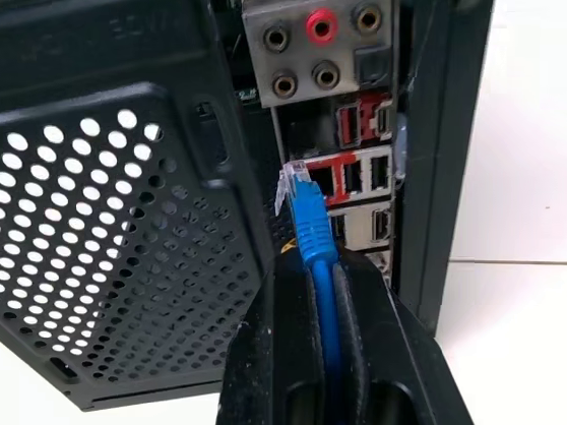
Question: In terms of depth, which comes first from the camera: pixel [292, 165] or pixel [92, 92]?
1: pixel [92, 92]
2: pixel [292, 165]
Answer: 1: pixel [92, 92]

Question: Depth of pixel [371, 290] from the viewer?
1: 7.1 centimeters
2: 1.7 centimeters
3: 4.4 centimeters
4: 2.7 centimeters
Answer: 1: 7.1 centimeters

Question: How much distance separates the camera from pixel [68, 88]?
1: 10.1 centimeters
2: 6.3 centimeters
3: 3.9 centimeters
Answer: 1: 10.1 centimeters

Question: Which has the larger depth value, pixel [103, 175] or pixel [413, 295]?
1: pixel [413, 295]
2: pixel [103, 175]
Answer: 1: pixel [413, 295]

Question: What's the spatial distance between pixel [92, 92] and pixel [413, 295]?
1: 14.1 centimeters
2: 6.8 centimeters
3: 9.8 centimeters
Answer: 1: 14.1 centimeters

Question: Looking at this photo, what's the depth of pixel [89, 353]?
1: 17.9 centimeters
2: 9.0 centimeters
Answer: 1: 17.9 centimeters

